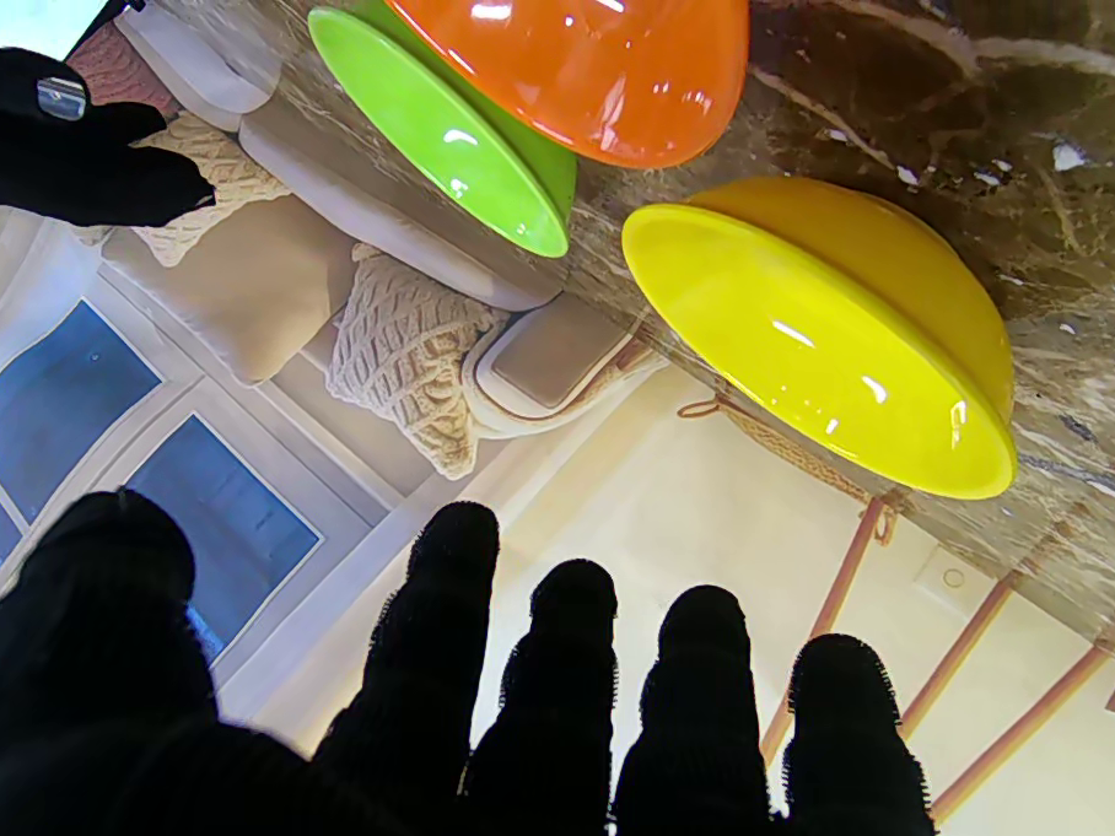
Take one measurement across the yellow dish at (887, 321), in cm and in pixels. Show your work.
True span ≈ 10.7 cm
Edges: (677, 205), (1009, 425)
Apparent span = √((1009 - 677)² + (425 - 205)²) = 398 px
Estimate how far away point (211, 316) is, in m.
0.73
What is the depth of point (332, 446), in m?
0.64
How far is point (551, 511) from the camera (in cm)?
55.7
